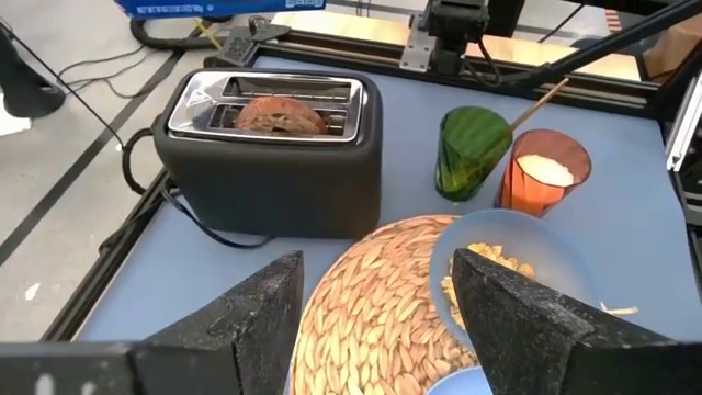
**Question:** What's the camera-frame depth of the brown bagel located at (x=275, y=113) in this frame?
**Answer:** about 33.5 cm

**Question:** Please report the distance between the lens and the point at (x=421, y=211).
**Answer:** about 49.7 cm

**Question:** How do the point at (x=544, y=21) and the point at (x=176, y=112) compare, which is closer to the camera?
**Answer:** the point at (x=176, y=112)

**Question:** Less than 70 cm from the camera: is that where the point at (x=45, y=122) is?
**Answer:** no

